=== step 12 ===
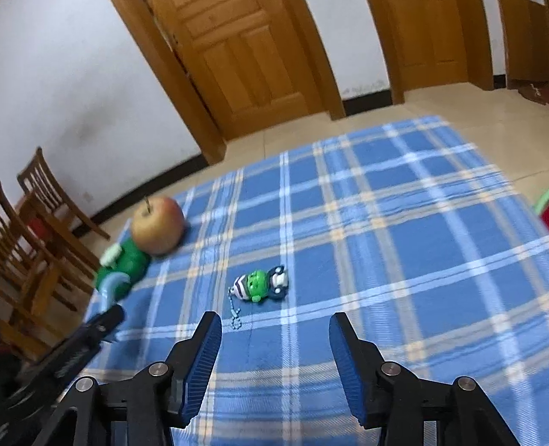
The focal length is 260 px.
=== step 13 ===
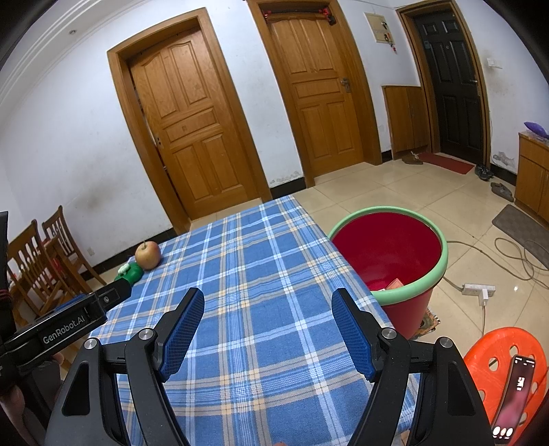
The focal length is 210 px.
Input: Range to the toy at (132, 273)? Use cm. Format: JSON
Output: {"estimate_cm": 44}
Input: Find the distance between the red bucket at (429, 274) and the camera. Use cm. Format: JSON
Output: {"estimate_cm": 23}
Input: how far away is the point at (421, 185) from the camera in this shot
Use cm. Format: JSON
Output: {"estimate_cm": 146}
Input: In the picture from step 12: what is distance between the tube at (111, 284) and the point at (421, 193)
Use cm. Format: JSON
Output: {"estimate_cm": 31}
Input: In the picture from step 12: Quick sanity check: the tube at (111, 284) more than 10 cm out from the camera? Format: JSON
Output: {"estimate": true}
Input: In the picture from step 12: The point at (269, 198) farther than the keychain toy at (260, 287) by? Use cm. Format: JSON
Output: {"estimate_cm": 10}
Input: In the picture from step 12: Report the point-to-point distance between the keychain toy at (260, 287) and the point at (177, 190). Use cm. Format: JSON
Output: {"estimate_cm": 175}
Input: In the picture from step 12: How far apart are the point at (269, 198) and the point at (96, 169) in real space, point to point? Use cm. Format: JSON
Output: {"estimate_cm": 203}
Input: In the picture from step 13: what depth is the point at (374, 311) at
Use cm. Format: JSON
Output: {"estimate_cm": 22}
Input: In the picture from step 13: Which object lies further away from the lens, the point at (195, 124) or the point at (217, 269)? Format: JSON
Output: {"estimate": "point at (195, 124)"}
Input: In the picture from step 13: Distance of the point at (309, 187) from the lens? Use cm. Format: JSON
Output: {"estimate_cm": 203}
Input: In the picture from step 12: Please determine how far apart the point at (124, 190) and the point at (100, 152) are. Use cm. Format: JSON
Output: {"estimate_cm": 39}
